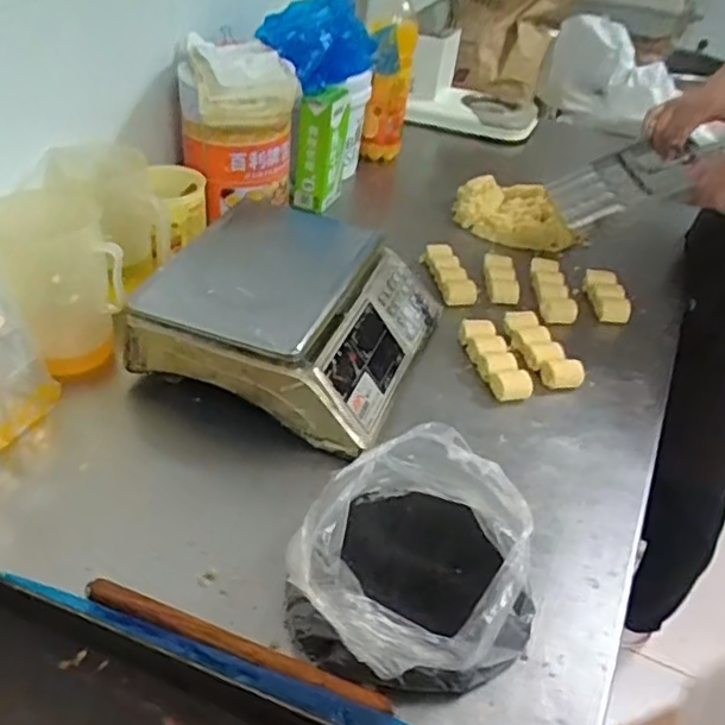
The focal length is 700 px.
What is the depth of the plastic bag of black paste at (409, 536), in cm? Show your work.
Endpoints: (422, 423), (422, 695)
Real span ≈ 25.5 cm
Span in the image = 695 − 423 = 272 px
Depth = focal length × real span ÷ span in the image = 700 × 25.5 ÷ 272 = 65.6 cm
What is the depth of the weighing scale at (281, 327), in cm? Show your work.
Endpoints: (129, 296), (391, 403)
Real span ≈ 37.4 cm
Span in the image = √((391 − 129)² + (403 − 296)²) = 283 px
Depth = focal length × real span ÷ span in the image = 700 × 37.4 ÷ 283 = 92.5 cm
